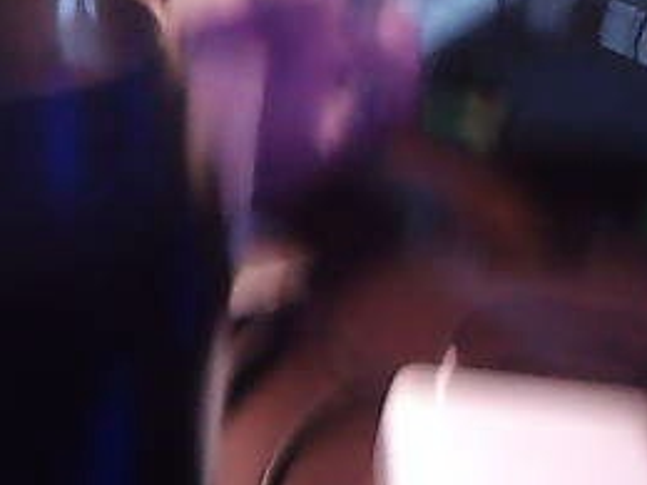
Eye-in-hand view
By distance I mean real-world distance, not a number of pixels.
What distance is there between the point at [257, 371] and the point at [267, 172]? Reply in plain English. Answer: It comes to 9.2 cm.
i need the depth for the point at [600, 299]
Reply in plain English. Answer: Estimated at 45.1 cm.
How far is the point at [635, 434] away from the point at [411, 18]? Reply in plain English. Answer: Just about 23.7 cm.
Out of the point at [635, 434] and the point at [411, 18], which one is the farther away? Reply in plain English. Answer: The more distant is the point at [411, 18].
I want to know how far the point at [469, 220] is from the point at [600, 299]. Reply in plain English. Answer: 7.2 cm
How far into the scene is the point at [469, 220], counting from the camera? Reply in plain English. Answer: Looks like 49.8 cm.
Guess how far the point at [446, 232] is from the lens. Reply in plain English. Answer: Depth: 48.6 cm.
